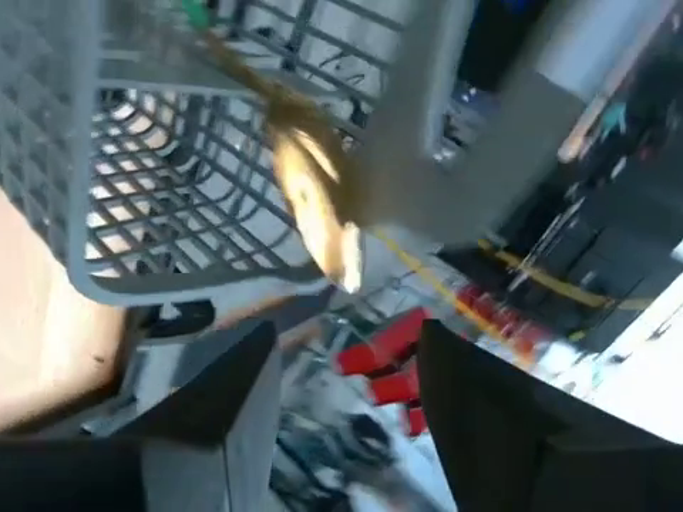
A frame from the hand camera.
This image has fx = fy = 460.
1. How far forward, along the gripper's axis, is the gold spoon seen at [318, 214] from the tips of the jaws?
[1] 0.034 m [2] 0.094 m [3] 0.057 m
[3]
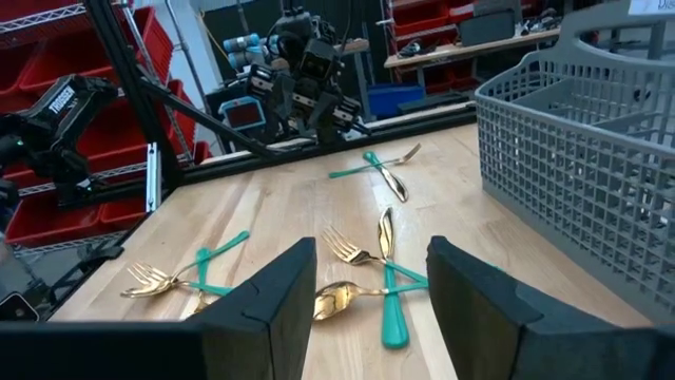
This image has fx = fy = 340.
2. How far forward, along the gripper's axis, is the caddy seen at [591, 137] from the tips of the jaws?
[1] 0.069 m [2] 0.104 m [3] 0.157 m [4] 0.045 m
[3]
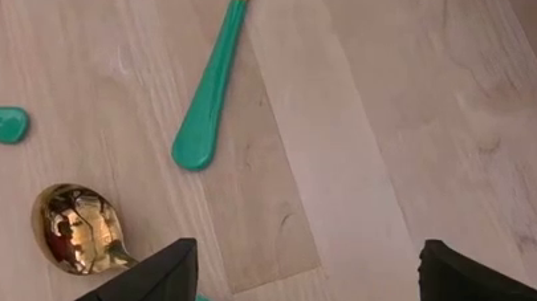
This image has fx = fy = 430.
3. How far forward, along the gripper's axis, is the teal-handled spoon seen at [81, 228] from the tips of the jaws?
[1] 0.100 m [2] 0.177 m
[1]
